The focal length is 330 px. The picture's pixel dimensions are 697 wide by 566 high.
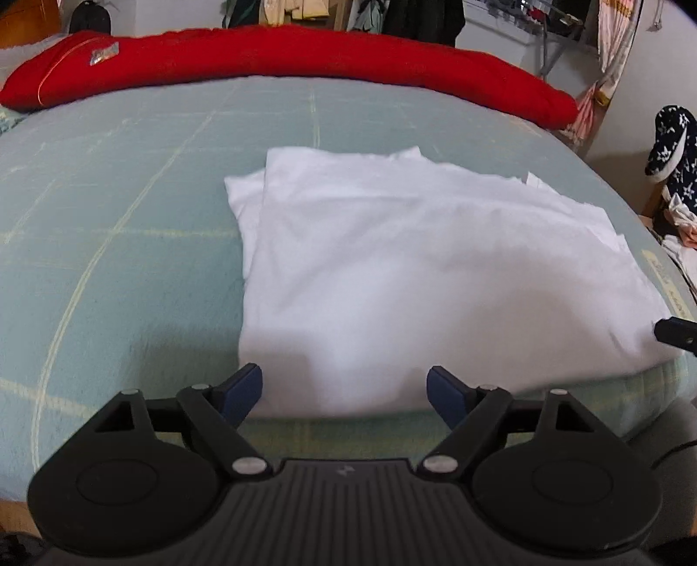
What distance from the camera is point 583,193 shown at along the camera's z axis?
43.7cm

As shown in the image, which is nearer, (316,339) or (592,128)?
(316,339)

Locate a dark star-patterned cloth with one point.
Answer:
(673, 148)

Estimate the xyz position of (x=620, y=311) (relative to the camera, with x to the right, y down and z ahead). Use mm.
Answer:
(250, 17, 216)

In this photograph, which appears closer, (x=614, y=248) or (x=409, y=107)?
(x=614, y=248)

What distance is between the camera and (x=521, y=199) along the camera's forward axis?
11.76 inches

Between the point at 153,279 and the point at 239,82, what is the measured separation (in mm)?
514

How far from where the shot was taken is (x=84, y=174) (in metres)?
0.235

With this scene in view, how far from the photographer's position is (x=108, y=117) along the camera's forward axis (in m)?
0.349

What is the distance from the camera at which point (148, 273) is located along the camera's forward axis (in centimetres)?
17.0

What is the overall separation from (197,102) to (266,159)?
0.268m

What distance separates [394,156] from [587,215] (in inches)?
10.28

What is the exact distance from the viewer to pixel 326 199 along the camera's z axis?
0.781 feet

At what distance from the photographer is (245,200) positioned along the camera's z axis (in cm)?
22.4

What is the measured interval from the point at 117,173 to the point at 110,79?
48.9 centimetres

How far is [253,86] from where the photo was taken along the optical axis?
0.477 metres

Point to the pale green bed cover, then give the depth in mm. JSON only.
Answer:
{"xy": [109, 227], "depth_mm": 192}

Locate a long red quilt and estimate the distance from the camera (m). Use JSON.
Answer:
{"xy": [283, 61], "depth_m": 0.528}

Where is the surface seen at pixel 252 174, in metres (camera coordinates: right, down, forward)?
(-0.080, -0.101, 0.256)

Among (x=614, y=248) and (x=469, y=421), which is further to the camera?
(x=614, y=248)

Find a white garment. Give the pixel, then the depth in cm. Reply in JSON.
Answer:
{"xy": [414, 270], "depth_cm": 20.3}
